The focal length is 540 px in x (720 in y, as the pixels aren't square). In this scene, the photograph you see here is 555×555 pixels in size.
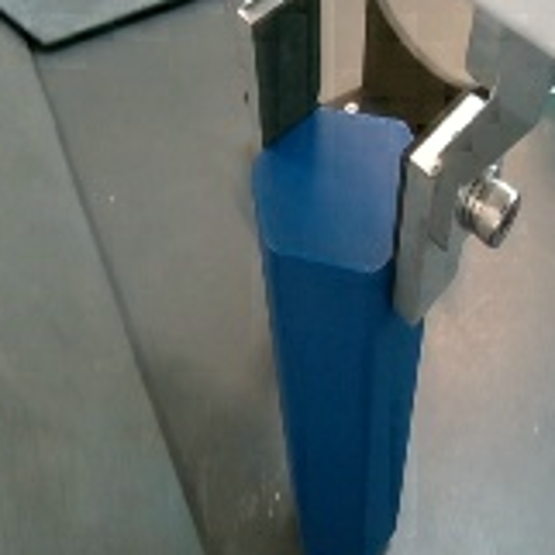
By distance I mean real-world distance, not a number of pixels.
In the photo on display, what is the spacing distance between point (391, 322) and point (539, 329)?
8.04 inches

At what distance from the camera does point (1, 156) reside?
0.343 meters

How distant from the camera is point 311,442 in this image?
0.180 m

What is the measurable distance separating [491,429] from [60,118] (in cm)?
35.6

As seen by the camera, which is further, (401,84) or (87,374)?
(401,84)

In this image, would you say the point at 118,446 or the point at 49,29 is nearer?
the point at 118,446

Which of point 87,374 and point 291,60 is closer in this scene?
point 291,60

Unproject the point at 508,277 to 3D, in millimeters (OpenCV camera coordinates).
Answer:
(144, 0, 325)

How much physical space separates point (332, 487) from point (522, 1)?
15.1 cm

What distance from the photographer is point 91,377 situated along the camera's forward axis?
26.9 centimetres

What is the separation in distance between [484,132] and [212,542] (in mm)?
206

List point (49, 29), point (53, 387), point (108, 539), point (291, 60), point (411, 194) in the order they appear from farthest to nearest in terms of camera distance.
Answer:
point (49, 29) → point (53, 387) → point (108, 539) → point (291, 60) → point (411, 194)

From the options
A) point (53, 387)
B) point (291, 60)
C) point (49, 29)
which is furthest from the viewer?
point (49, 29)

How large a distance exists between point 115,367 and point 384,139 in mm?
185

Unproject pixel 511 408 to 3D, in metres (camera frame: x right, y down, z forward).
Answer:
(0.127, 0.053, 0.279)

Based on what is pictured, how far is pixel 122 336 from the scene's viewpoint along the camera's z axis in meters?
0.305

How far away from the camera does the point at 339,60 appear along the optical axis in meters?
0.456

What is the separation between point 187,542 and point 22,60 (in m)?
0.341

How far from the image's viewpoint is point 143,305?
1.094 ft

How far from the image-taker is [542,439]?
268mm

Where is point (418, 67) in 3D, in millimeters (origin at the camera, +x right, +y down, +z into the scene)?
(93, -104, 352)

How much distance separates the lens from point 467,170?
106 millimetres

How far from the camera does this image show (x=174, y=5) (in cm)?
51.3
